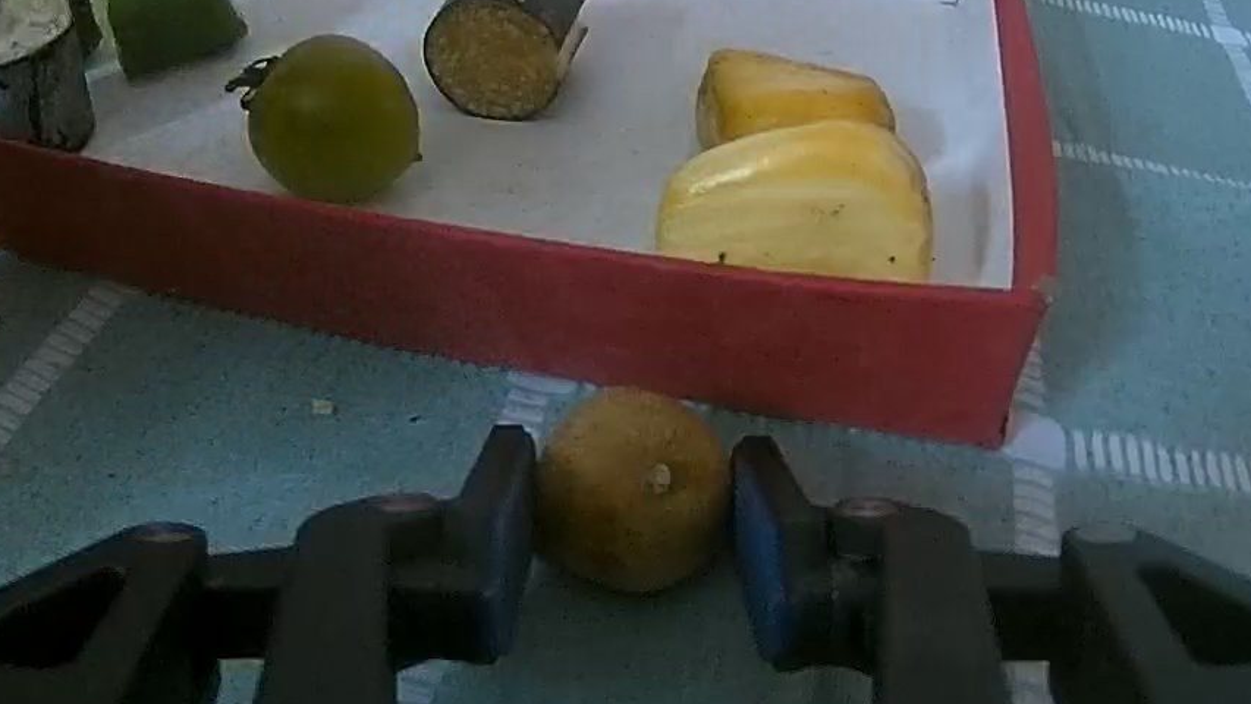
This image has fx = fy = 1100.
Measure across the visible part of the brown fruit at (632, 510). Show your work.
True span: about 2.8 cm
Edges: (629, 595), (638, 389)
Apparent span = sqrt((638 - 629)^2 + (595 - 389)^2) = 206 px
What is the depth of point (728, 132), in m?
0.23
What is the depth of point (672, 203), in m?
0.20
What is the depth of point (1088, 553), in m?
0.08
